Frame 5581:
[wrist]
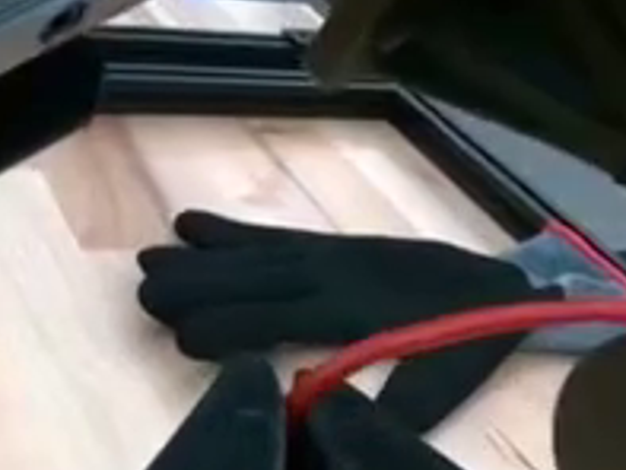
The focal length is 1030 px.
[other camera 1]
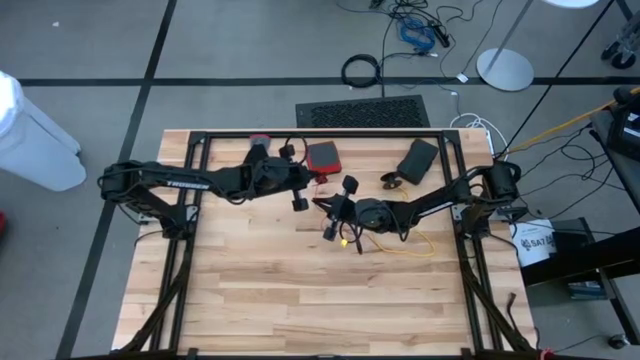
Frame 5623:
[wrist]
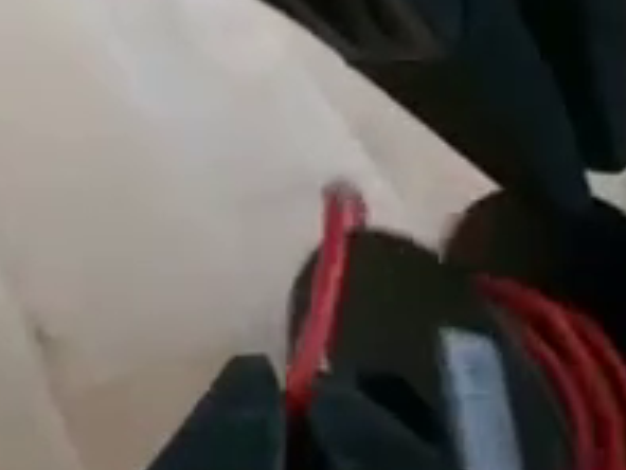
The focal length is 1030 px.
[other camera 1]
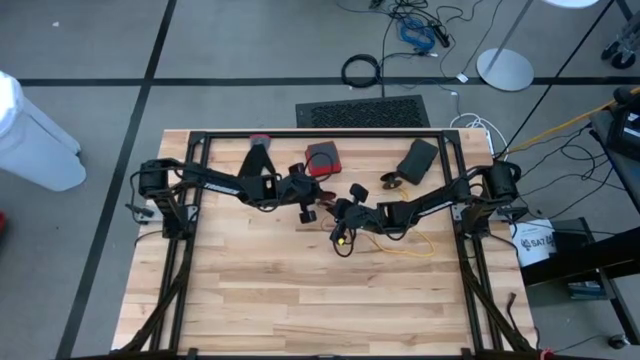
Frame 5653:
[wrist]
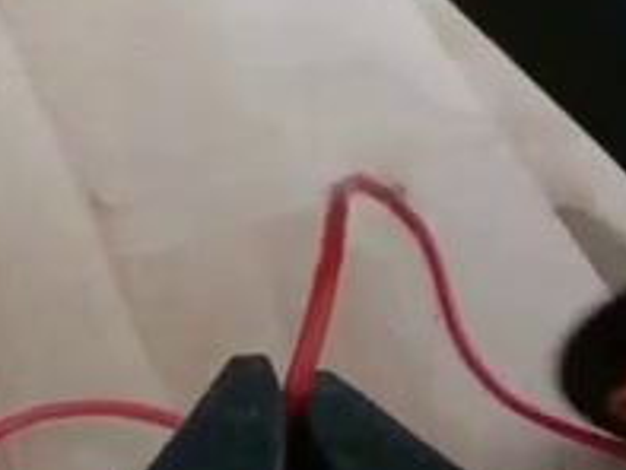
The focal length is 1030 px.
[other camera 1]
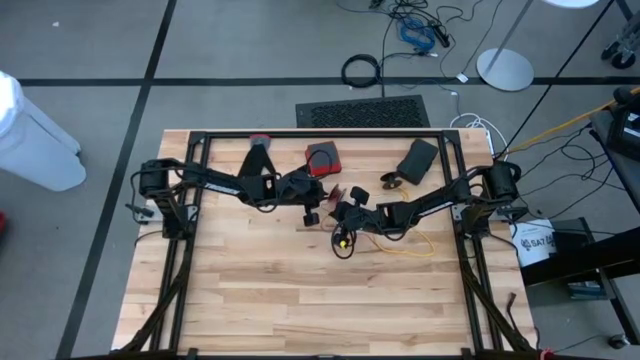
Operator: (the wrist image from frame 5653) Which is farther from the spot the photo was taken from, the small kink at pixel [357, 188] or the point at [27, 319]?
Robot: small kink at pixel [357, 188]
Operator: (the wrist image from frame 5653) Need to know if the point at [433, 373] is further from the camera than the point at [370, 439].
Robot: yes
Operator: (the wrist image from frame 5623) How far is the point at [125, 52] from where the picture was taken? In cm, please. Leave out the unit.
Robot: 24.2
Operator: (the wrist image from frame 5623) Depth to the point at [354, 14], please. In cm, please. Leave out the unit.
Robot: 14.3
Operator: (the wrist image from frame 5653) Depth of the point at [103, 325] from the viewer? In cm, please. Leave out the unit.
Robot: 17.4
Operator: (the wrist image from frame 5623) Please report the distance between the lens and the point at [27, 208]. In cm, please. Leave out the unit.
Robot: 20.8
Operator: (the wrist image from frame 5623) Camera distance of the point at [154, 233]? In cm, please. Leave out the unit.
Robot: 21.2
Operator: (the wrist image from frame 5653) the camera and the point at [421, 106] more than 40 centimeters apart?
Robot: no
